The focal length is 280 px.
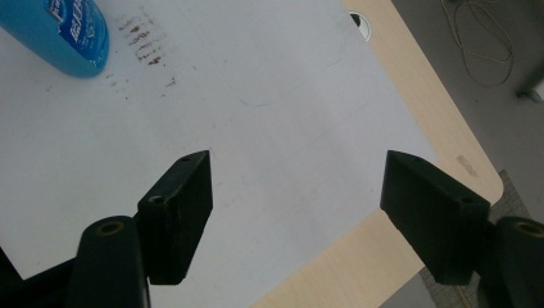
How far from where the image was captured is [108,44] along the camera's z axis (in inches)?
12.78

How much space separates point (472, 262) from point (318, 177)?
0.295 m

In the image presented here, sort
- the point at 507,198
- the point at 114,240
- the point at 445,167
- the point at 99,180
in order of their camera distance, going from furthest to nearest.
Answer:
the point at 507,198, the point at 445,167, the point at 99,180, the point at 114,240

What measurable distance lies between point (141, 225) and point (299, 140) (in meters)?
0.306

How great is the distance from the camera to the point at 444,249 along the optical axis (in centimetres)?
7.3

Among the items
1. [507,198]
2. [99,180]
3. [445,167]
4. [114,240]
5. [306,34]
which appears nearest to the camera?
[114,240]

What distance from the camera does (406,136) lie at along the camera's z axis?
398mm

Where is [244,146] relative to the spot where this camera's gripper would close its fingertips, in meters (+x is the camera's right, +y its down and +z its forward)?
(-0.043, -0.015, 0.237)

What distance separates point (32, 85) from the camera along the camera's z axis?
31.1 cm

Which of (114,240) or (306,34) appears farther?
(306,34)

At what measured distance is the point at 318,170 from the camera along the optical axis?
366 millimetres

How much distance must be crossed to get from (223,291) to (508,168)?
1474 millimetres

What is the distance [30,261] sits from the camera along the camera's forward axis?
0.966ft

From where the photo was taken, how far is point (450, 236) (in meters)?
0.070

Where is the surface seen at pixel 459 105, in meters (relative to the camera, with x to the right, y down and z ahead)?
(0.844, -0.214, 1.240)

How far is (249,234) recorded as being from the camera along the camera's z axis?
34.1 centimetres

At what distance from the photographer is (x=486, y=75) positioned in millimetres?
1284

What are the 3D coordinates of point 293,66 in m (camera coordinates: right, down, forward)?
(0.029, -0.117, 0.373)

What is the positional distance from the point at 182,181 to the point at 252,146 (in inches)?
10.73

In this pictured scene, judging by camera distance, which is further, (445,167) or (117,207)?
(445,167)

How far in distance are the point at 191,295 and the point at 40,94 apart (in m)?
0.286

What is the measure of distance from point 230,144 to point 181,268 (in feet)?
0.907

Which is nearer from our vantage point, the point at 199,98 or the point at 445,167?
the point at 199,98

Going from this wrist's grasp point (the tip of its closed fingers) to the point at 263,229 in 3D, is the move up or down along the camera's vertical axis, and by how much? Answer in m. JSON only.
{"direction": "down", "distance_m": 0.087}

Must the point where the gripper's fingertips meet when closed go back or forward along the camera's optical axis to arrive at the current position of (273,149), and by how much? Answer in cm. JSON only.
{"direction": "forward", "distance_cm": 24.4}

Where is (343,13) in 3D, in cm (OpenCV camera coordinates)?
(10.2, -19.9, 39.5)

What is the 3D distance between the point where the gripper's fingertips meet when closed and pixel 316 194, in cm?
25.9
